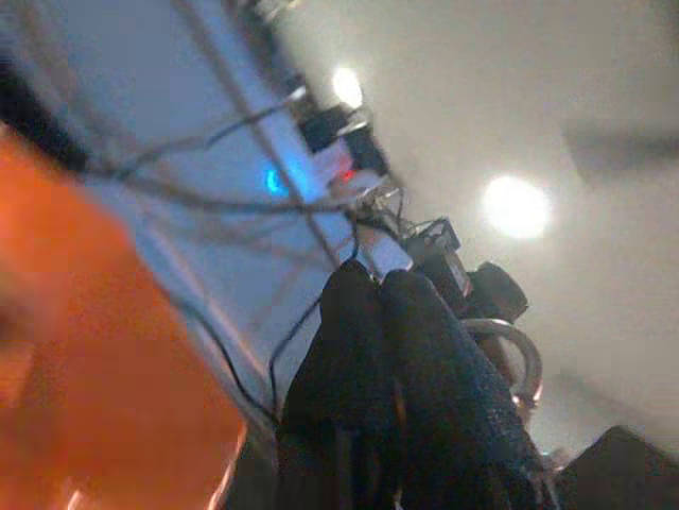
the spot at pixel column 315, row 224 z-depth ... 21 in.
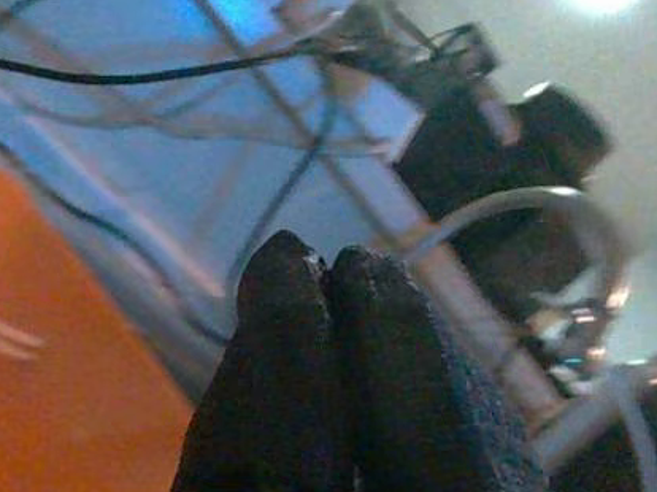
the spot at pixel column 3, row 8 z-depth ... 17 in.
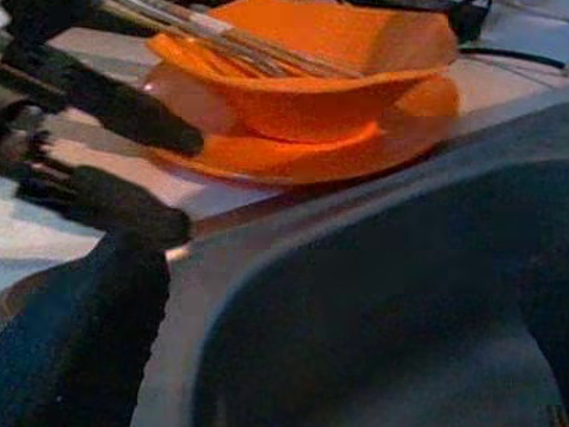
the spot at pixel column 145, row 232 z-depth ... 10 in.
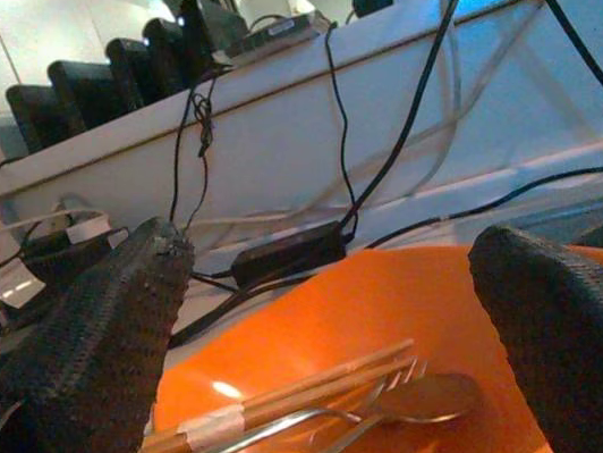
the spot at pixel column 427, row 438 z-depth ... 8 in.
